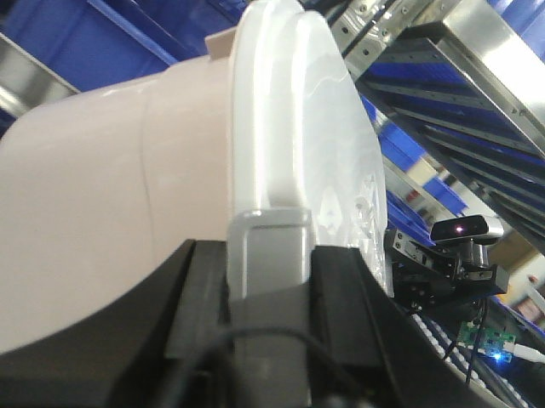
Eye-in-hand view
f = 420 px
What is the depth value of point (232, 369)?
3.5 inches
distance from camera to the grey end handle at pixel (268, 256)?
3.8 inches
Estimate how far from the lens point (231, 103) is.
4.6 inches
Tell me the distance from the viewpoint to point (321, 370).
3.0 inches
